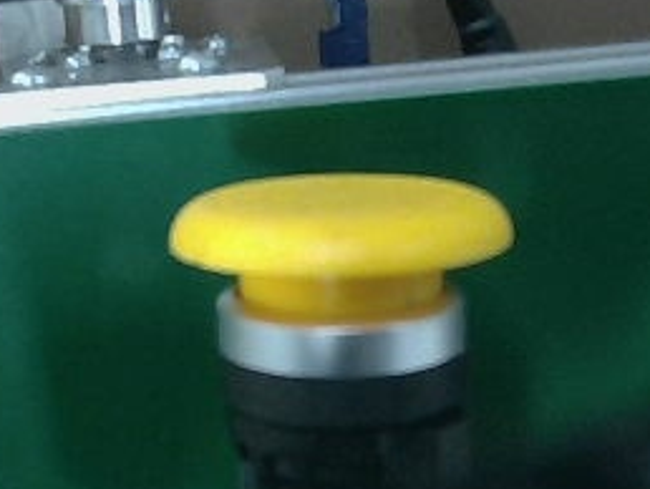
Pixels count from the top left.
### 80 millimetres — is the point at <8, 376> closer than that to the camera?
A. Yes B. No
B. No

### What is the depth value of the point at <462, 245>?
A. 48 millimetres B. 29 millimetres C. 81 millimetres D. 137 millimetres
D. 137 millimetres

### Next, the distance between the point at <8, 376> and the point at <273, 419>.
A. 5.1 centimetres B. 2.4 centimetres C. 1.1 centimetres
A. 5.1 centimetres

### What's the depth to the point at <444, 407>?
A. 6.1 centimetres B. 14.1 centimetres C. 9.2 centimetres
B. 14.1 centimetres

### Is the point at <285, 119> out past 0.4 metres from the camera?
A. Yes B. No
B. No

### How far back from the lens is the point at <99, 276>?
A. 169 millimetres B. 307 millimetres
A. 169 millimetres

